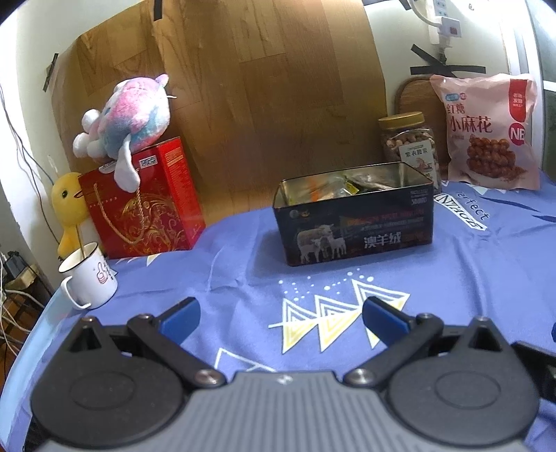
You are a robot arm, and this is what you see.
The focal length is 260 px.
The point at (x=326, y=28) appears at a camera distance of 354 millimeters.
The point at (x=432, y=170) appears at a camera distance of 400 millimeters.
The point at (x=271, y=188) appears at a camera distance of 533 millimeters.
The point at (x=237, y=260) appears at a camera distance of 371 millimeters.
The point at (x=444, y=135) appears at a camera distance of 444 millimeters.
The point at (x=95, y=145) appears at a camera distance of 345 millimeters.
